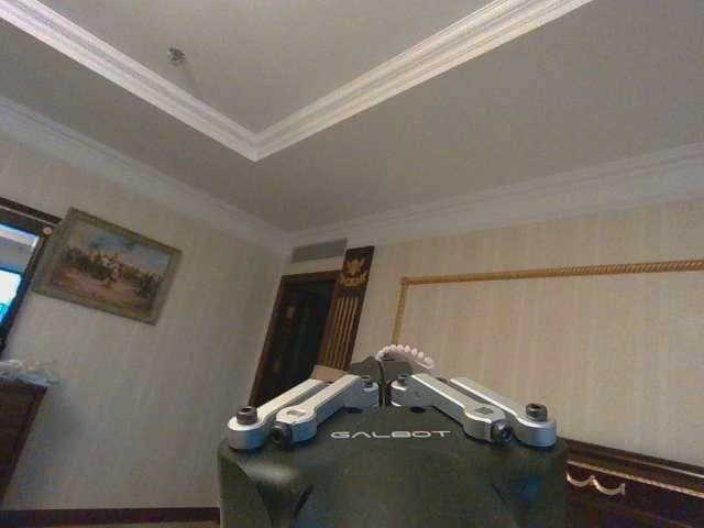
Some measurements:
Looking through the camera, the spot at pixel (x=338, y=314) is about 329.9 centimetres away.
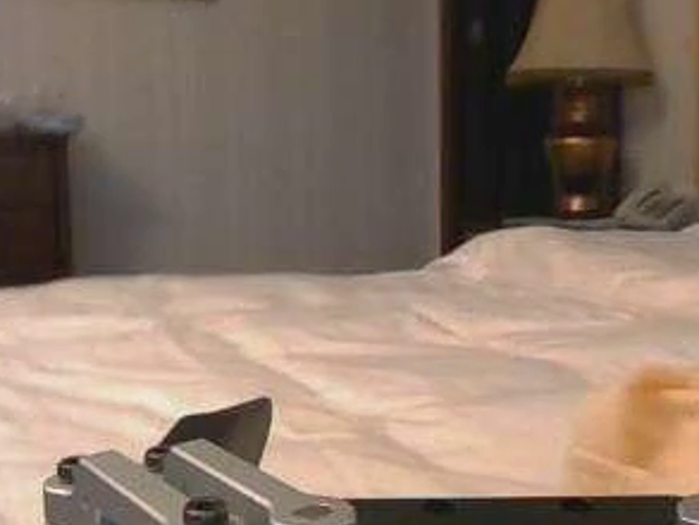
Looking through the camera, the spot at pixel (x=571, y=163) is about 273.8 centimetres away.
